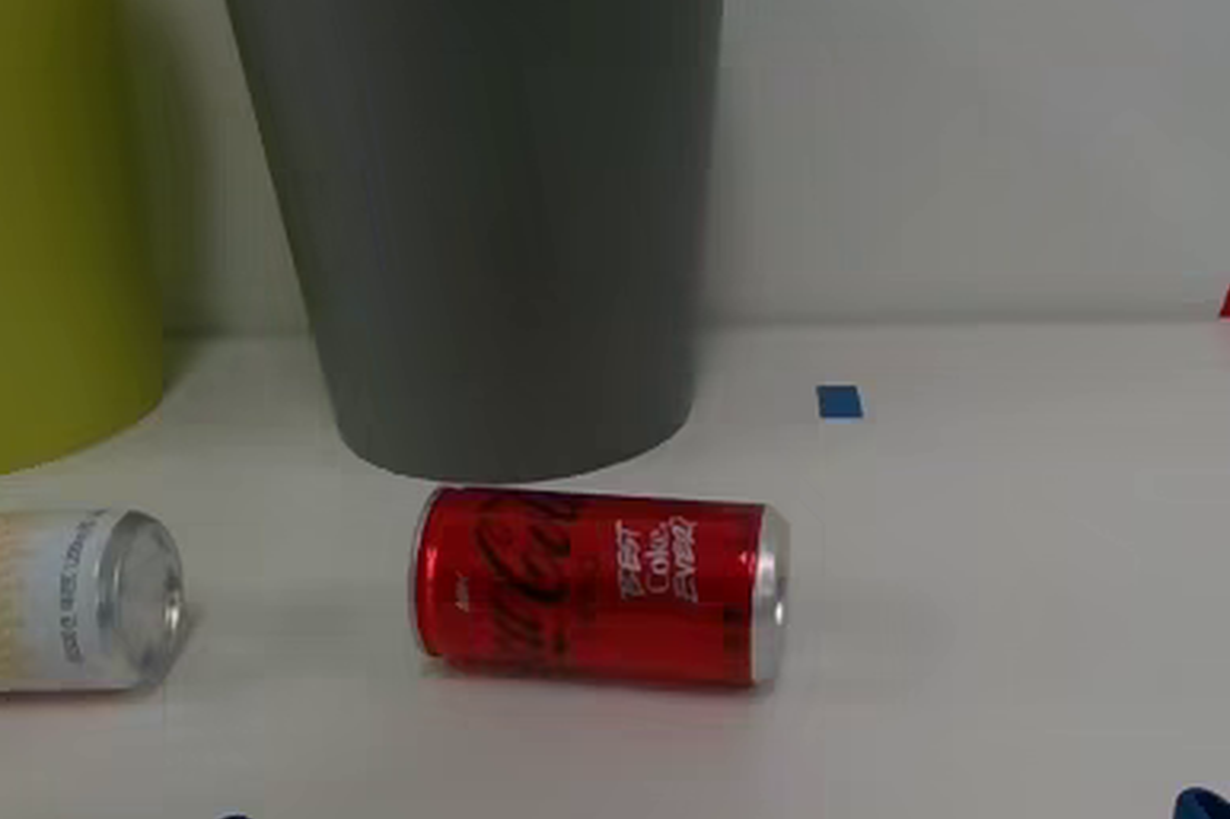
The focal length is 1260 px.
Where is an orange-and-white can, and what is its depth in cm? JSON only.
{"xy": [65, 594], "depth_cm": 34.5}
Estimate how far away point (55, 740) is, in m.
0.352
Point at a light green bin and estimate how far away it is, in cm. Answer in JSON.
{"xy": [43, 157], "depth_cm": 47.6}
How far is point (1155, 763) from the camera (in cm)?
34.2
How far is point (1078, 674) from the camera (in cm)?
37.9
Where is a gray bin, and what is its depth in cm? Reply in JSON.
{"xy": [485, 157], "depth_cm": 43.6}
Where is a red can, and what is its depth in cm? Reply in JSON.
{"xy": [600, 587], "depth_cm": 35.1}
